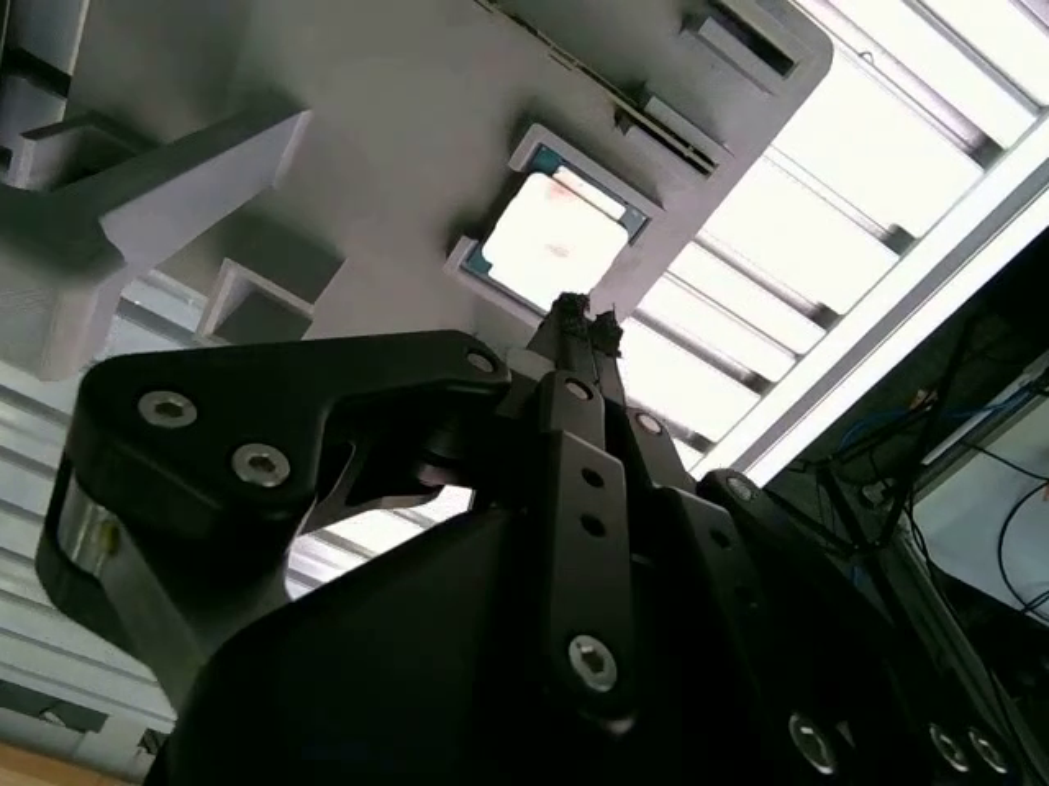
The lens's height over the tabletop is 0.245 meters.
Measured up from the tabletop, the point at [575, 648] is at 0.206 meters.
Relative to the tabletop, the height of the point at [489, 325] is 0.000 meters.
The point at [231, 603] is 0.201 meters above the tabletop.
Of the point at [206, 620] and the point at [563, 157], the point at [563, 157] is lower.
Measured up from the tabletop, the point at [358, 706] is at 0.213 meters.
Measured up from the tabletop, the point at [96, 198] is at 0.115 meters.
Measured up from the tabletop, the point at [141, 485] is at 0.194 meters.
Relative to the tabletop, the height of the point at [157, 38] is 0.000 meters.
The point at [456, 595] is 0.197 meters above the tabletop.
